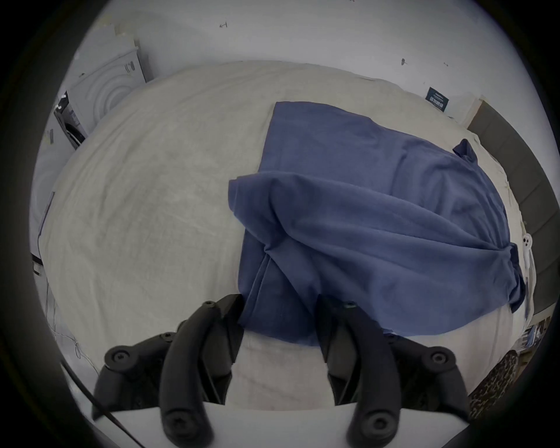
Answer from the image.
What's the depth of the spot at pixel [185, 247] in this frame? Close to 4.9 in.
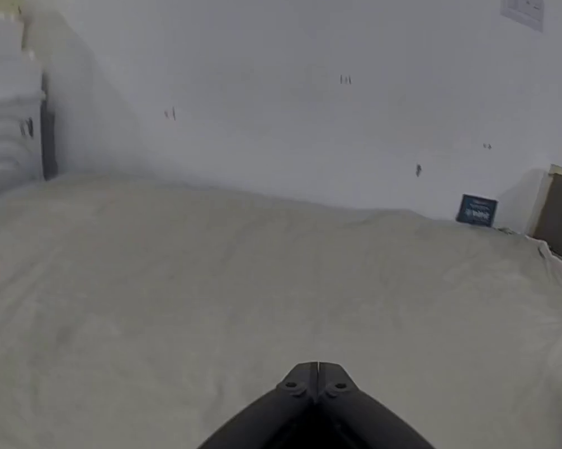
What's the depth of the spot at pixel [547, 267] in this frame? Close to 30.2 in.
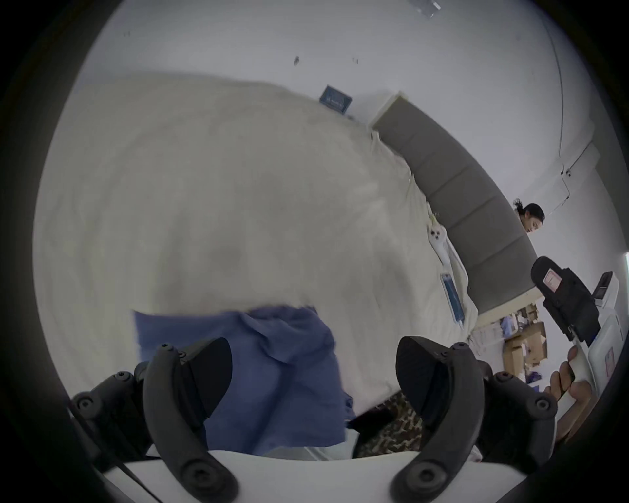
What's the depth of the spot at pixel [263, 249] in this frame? Close to 9.8 in.
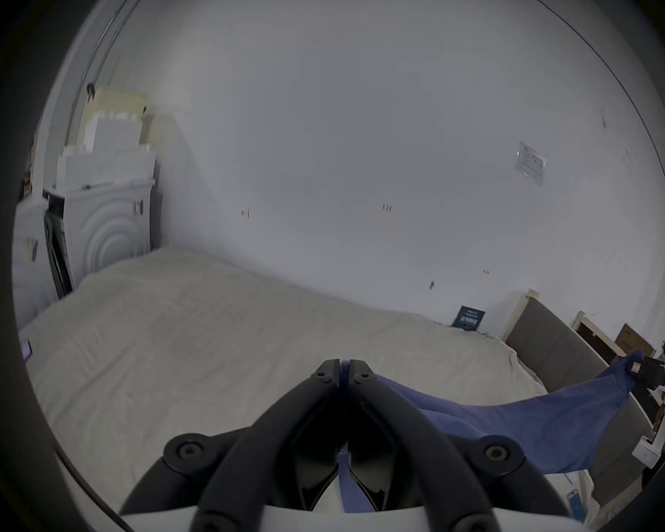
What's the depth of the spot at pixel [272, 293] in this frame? Close to 36.1 in.
